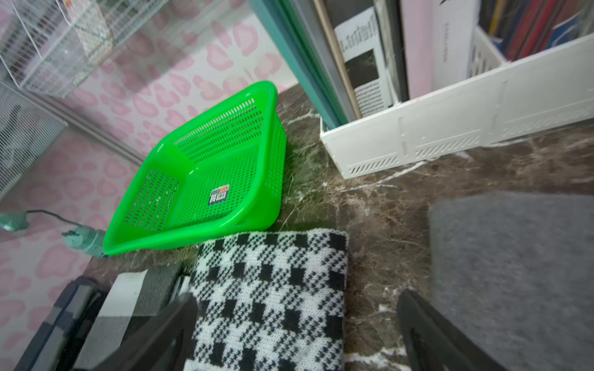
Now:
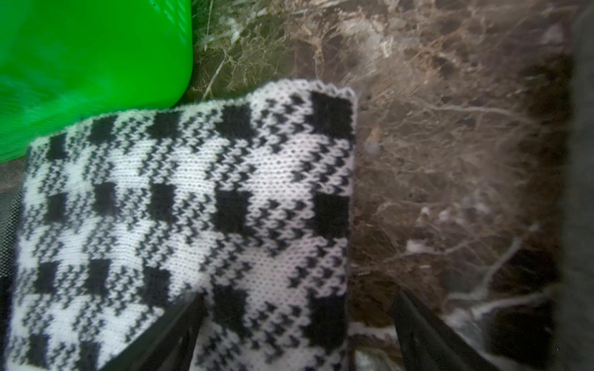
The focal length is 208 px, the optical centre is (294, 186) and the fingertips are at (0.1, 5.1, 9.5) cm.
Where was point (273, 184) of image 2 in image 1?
[314, 265]
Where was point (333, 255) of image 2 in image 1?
[336, 297]
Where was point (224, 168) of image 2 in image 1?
[295, 258]
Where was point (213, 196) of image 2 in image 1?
[289, 270]
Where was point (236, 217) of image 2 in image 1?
[299, 278]
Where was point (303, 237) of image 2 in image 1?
[324, 287]
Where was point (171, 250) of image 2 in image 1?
[267, 294]
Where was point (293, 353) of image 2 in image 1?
[318, 339]
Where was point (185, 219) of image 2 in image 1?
[276, 280]
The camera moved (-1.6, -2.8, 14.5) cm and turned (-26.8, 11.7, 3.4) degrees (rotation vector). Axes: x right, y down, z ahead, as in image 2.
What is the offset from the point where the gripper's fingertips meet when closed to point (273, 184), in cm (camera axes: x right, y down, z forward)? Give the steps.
In image 1: (314, 265)
Lens distortion: small, but non-square pixels can throw off triangulation
Estimated depth ≈ 8.4 cm
Right of the camera = (x - centre x) * depth / focal length = (273 - 294) * 8.4 / 208 = -0.8 cm
Down from the camera = (y - centre y) * depth / focal length = (184 - 186) * 8.4 / 208 = -0.1 cm
Offset = (right, down, depth) - fingertips = (-0.8, -0.1, 8.4) - (0.1, 5.1, 9.5) = (-0.9, -5.2, -1.1) cm
If I closed now, would that point be between the fingertips? no
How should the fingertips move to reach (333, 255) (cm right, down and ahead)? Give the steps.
In image 1: (336, 297)
Lens distortion: small, but non-square pixels can throw off triangulation
Estimated depth ≈ 8.0 cm
Right of the camera ≈ 1.5 cm
Down from the camera ≈ 2.5 cm
Offset = (right, down, depth) - fingertips = (1.5, 2.5, 8.0) - (0.1, 5.1, 9.5) = (1.4, -2.6, -1.5) cm
If I closed now, would that point be between the fingertips? no
